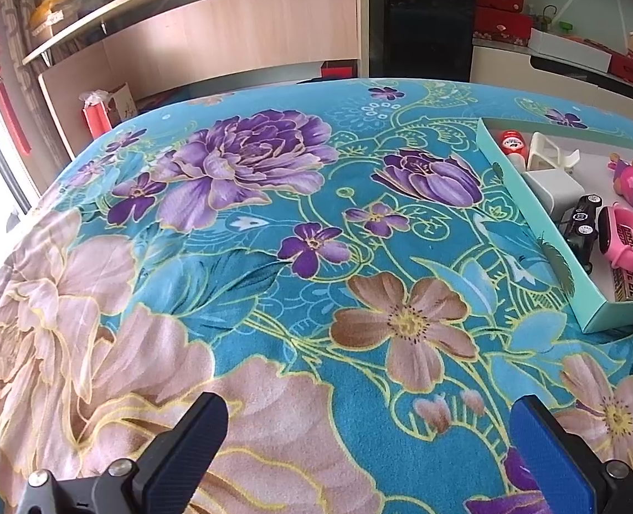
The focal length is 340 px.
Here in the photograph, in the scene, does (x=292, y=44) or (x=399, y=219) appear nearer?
(x=399, y=219)

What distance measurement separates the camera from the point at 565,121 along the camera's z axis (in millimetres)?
339

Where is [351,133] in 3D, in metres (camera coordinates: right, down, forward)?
(0.032, -0.124, 0.326)

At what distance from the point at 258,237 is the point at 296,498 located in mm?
165

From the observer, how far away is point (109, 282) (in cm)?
22.4

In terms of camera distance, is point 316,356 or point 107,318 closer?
point 316,356

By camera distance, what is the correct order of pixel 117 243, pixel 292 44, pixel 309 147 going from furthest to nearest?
pixel 292 44 > pixel 309 147 > pixel 117 243

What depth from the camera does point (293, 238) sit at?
0.744 ft

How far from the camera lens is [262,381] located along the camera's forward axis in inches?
6.22

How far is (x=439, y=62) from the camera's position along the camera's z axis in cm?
110.7

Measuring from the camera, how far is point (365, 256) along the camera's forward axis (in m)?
0.21

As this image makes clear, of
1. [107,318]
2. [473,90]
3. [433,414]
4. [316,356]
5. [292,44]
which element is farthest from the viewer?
[292,44]

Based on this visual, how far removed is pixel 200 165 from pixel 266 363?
0.760 feet

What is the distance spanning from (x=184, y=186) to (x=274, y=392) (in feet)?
0.73

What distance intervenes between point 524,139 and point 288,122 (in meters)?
0.25

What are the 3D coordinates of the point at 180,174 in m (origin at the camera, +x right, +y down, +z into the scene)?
(-0.136, -0.083, 0.312)

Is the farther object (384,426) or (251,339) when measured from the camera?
(251,339)

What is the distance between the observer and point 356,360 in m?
0.16

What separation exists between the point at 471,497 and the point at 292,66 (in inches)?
68.05

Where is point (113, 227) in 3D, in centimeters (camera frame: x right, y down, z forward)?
(-18.8, -3.2, 27.5)

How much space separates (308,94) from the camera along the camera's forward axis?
16.30 inches

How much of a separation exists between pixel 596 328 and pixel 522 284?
0.06 metres

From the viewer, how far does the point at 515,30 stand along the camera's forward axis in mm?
1073
